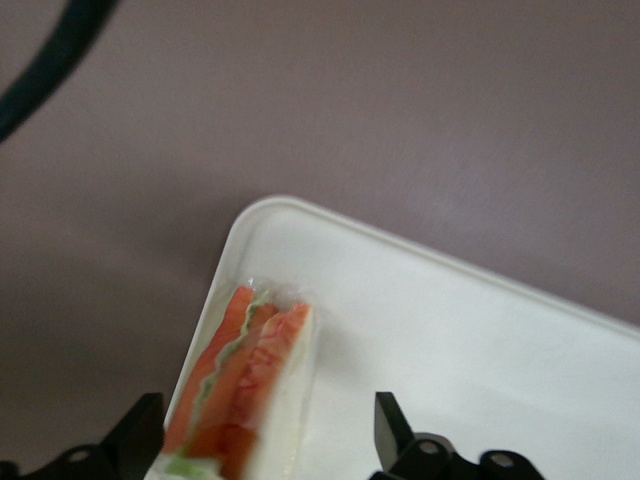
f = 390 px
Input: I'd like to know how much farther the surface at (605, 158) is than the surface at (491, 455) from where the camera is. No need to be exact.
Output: 15 cm
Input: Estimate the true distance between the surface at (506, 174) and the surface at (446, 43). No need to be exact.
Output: 9 cm
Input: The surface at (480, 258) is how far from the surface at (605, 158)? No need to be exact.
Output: 10 cm
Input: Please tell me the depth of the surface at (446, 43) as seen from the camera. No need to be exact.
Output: 25 cm
